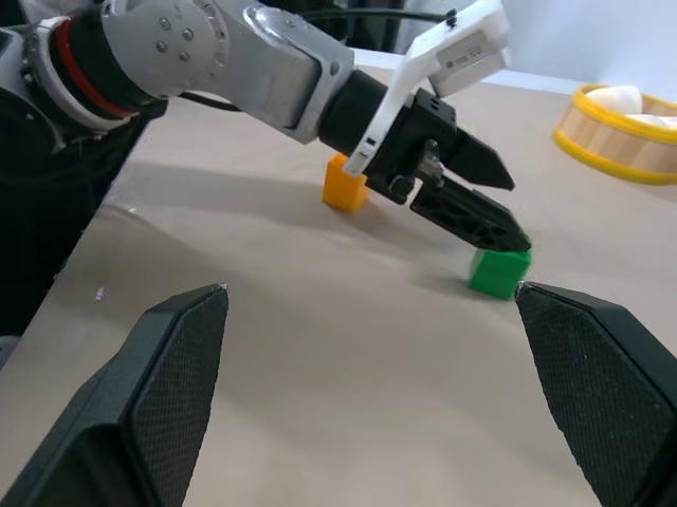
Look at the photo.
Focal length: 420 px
> If you widened the canvas to add room next to the orange-yellow cube at (346, 192) on the side away from the green cube at (497, 271), which edge would you extend, right or left?
left
> If you packed items into a bag while scanning the picture left to right, would the green cube at (497, 271) go in after the orange-yellow cube at (346, 192)?
yes
